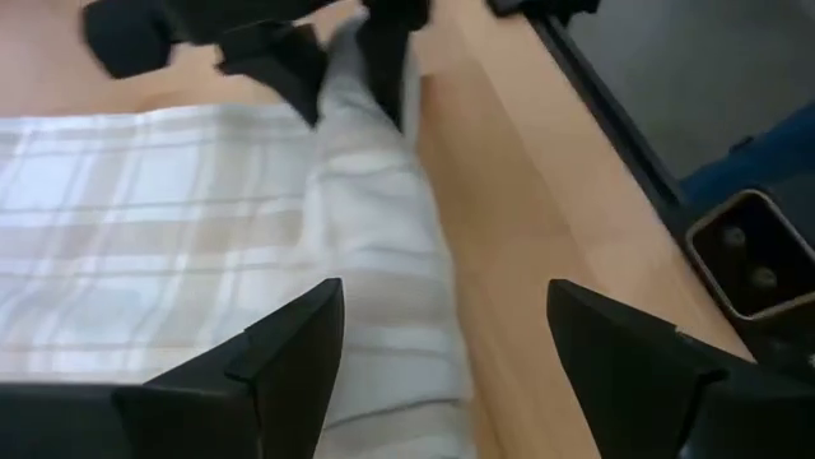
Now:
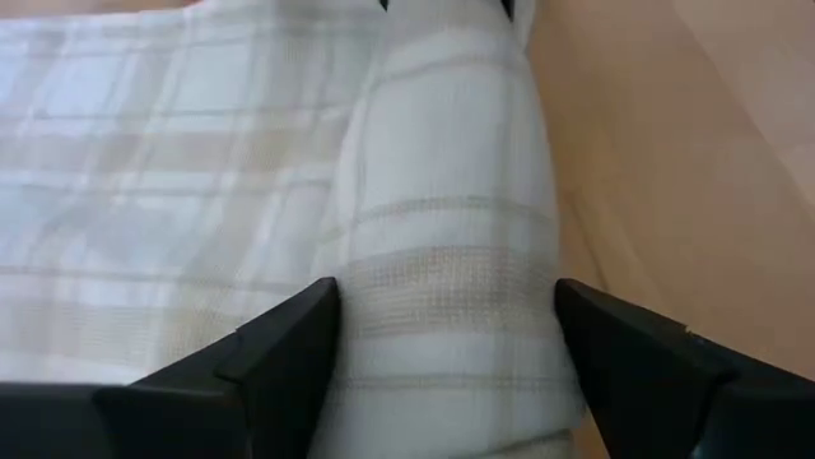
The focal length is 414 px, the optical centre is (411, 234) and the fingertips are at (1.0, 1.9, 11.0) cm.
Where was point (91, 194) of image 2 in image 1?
[53, 278]
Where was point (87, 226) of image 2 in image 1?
[53, 306]
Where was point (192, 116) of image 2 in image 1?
[146, 208]
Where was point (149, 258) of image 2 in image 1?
[118, 329]
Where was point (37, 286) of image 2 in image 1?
[10, 360]
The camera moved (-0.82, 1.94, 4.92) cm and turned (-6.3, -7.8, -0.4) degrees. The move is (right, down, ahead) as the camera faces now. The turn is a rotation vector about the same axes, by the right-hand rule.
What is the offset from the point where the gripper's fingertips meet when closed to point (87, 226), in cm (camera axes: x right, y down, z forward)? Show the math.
Match in image 1: (53, 306)
Lens distortion: small
Without the rotation = (53, 306) rotated by (6.3, 7.8, 0.4) degrees = (145, 253)
Shift in x = 145 − 87 = 58 px
Pixels from centre = 145 − 411 = -266 px
Depth = (focal length × move right − pixels from centre × move ahead) ÷ shift = (414 × (-0.82) − (-266) × 4.92) ÷ 58 = (-339.48 − (-1308.72)) ÷ 58 = 969.24 ÷ 58 = 16.7 cm
Right of the camera ≈ -13.3 cm
Down from the camera ≈ -0.4 cm
From the fingertips = (right, down, depth) − fingertips = (-13.3, -0.4, 16.7) − (1.0, 1.9, 11.0) = (-14.3, -2.3, 5.7) cm
Between the fingers? no
